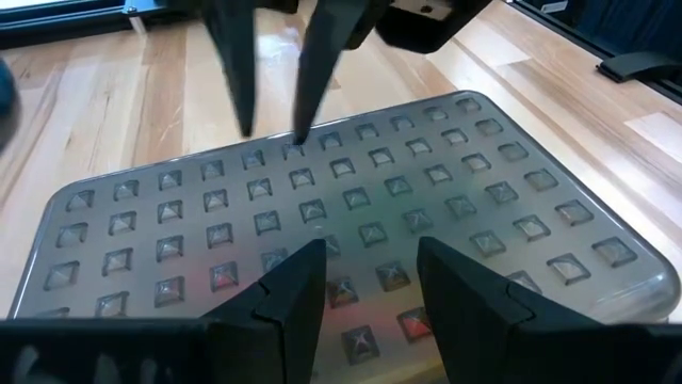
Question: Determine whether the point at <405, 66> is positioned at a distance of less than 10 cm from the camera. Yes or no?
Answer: no

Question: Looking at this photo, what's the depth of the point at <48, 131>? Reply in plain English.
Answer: From the viewpoint of this photo, the point at <48, 131> is 21.8 cm away.

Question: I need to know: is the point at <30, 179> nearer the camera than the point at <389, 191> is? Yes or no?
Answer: no

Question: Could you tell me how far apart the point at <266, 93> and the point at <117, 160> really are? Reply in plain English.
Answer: Between the point at <266, 93> and the point at <117, 160>, the distance is 9.9 cm.

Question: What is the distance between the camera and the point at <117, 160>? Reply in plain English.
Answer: The distance between the lens and the point at <117, 160> is 20.0 cm.

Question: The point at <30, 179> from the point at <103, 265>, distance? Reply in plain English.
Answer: The distance separating the point at <30, 179> and the point at <103, 265> is roughly 10.9 cm.

